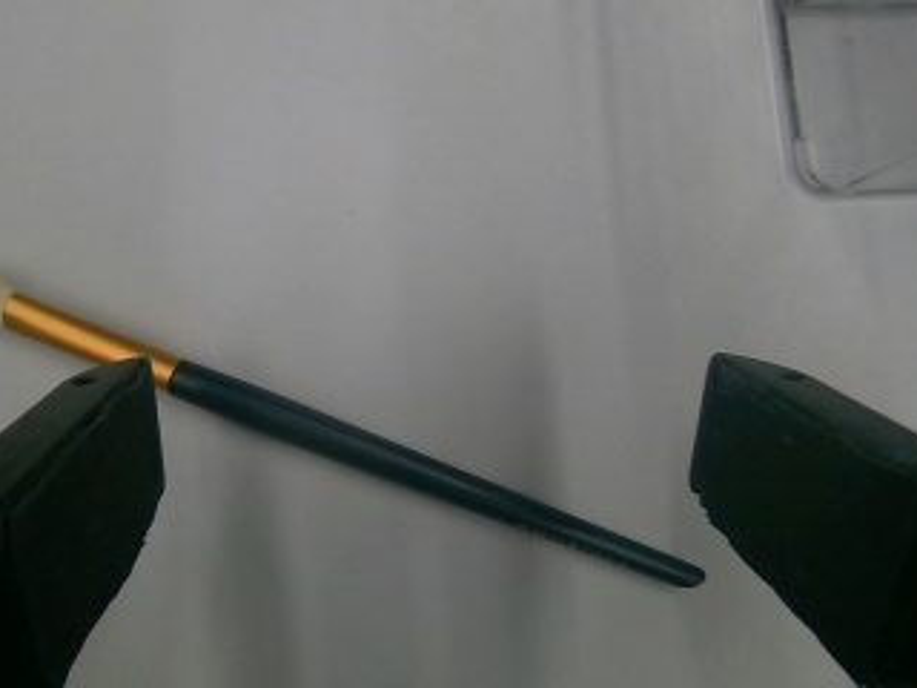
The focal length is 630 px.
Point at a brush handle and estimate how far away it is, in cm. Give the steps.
Pixel: (204, 388)
Opposite edges: (174, 376), (696, 584)
Size in pixels = √((696 − 174)² + (584 − 376)²) = 562 px
True size ≈ 11.1 cm
Depth = focal length × true size / size in pixels = 630 × 11.1 / 562 = 12.4 cm
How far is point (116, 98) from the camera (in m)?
0.130
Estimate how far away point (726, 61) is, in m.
0.139
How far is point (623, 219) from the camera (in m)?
0.133
